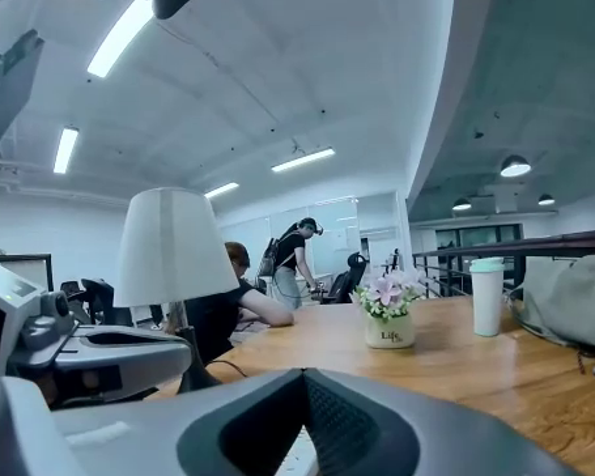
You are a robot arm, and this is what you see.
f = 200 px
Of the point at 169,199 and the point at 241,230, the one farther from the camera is the point at 241,230.
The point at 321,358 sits 0.40 metres from the camera.
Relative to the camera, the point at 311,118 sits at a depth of 3.57 metres.
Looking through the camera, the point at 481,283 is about 0.36 metres away.
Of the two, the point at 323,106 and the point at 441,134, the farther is the point at 323,106.
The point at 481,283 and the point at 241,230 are 5.26 metres apart.
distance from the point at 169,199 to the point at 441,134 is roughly 2.40 metres
